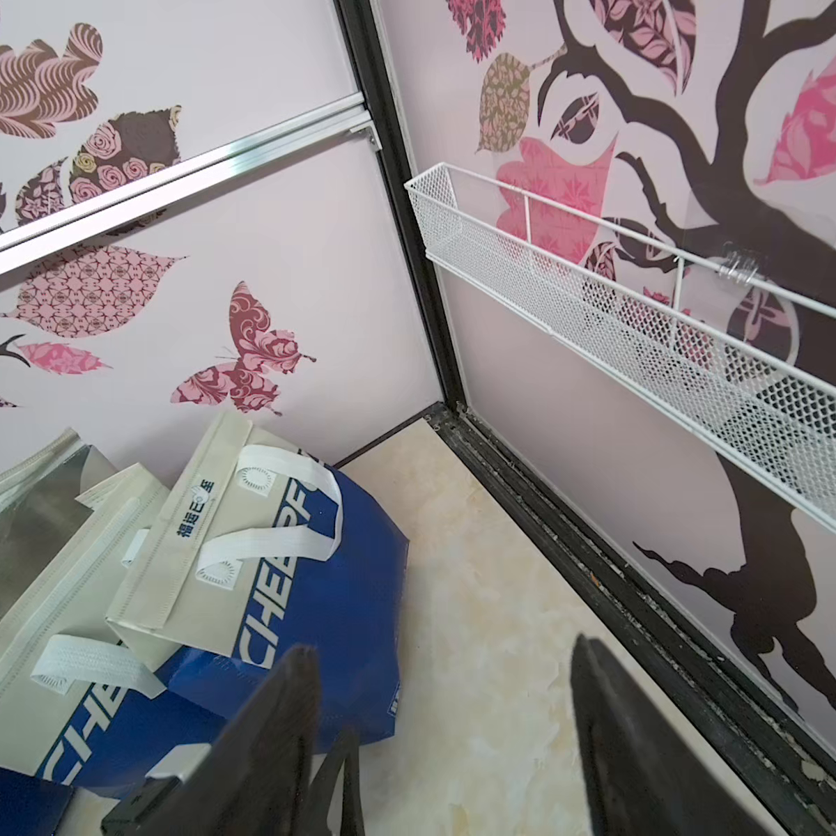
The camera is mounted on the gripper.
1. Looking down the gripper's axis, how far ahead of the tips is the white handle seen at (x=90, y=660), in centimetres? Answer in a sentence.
Only counting the approach direction, the white handle seen at (x=90, y=660) is forward of the fingertip plane by 17 centimetres.
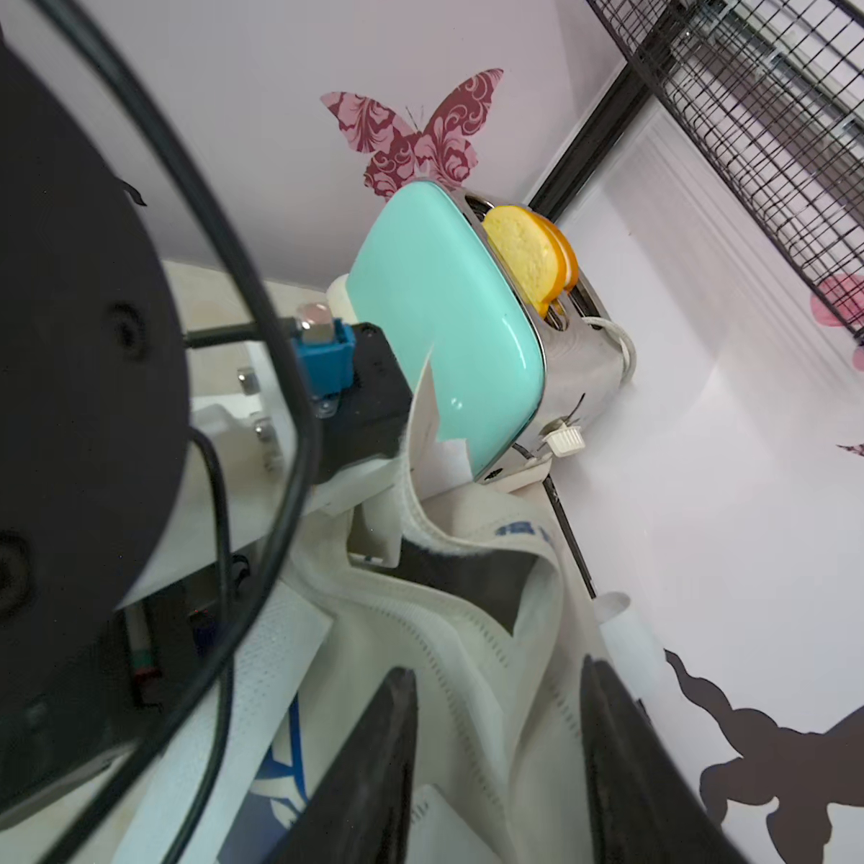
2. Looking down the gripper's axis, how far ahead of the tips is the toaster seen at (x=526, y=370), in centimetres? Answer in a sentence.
Only counting the approach direction, the toaster seen at (x=526, y=370) is forward of the fingertip plane by 29 centimetres.
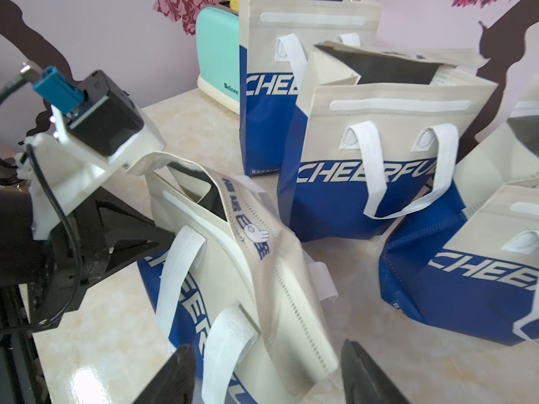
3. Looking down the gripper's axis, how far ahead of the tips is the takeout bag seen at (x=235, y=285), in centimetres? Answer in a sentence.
Only counting the approach direction, the takeout bag seen at (x=235, y=285) is forward of the fingertip plane by 7 centimetres.
